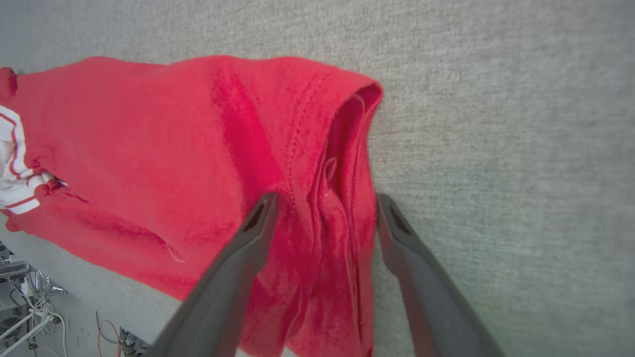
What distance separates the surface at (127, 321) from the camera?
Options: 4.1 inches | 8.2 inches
8.2 inches
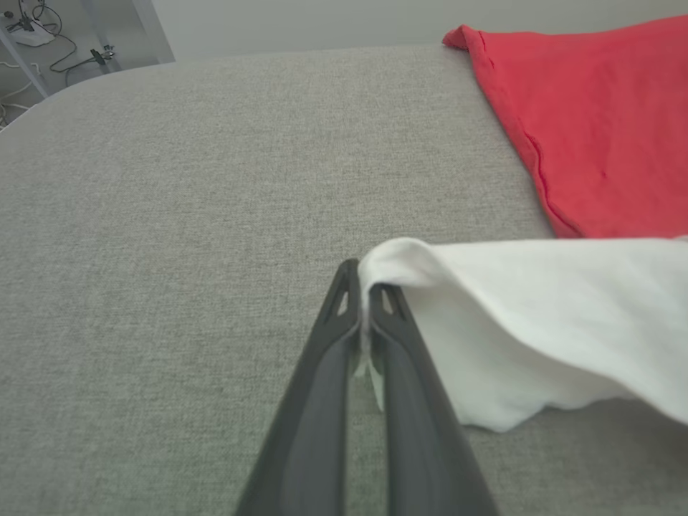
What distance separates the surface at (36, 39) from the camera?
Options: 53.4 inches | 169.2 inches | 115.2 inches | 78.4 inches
53.4 inches
